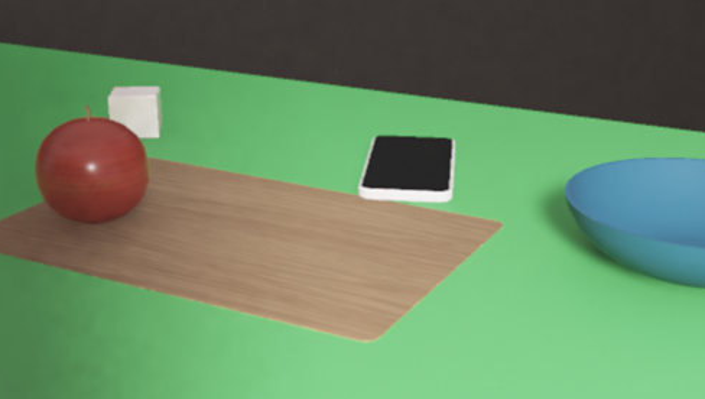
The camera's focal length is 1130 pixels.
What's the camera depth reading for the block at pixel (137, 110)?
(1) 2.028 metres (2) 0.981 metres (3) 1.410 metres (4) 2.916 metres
(2)

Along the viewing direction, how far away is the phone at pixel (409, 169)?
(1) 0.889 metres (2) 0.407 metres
(1)

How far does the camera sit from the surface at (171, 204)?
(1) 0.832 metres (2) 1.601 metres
(1)

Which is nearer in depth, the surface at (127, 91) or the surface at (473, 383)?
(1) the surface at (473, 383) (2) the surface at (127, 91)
(1)

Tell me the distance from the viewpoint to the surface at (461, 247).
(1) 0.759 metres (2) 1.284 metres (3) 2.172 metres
(1)

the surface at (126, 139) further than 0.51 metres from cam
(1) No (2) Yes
(2)

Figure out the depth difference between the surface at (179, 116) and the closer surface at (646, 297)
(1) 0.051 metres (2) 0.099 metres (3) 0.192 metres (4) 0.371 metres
(4)

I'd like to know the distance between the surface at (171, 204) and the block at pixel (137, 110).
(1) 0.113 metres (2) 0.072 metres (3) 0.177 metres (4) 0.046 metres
(3)

